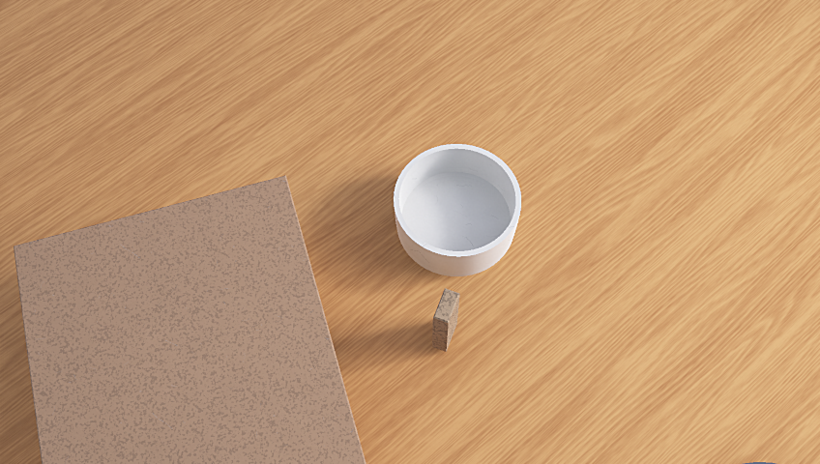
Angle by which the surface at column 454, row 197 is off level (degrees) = 0
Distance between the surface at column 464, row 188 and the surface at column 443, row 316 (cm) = 12.7
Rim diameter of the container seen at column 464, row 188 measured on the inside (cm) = 7.8
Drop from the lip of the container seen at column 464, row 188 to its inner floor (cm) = 3.0
